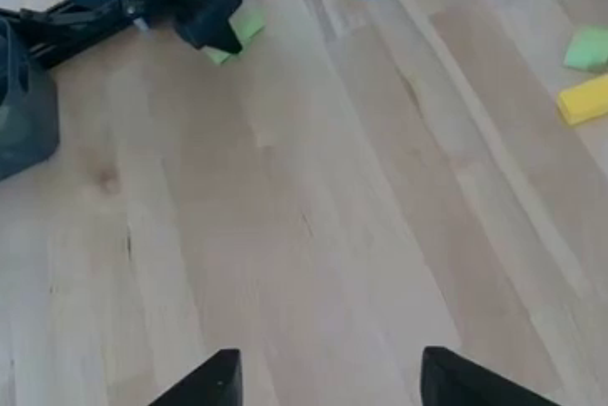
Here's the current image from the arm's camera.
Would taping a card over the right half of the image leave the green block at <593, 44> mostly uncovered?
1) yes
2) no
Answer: 2) no
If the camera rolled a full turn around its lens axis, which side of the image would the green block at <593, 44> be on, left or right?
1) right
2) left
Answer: 1) right
